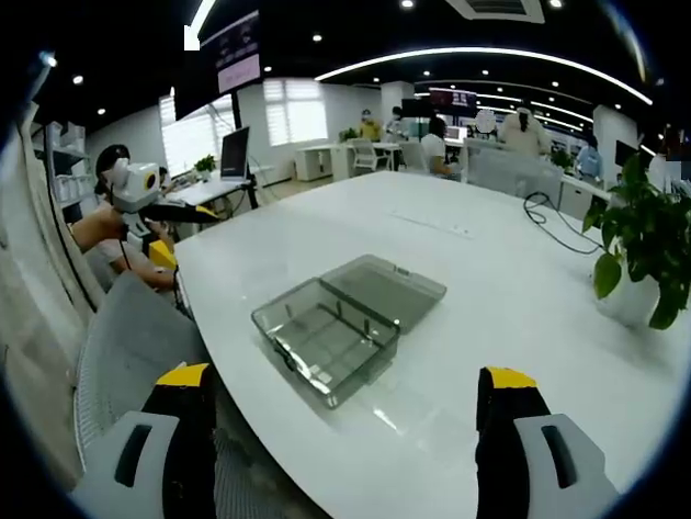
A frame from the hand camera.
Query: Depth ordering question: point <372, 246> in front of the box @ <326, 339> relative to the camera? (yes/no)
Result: No
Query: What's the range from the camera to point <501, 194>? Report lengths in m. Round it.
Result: 0.85
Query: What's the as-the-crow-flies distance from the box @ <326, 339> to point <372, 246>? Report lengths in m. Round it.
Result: 0.27
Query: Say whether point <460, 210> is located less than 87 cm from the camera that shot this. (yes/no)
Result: Yes
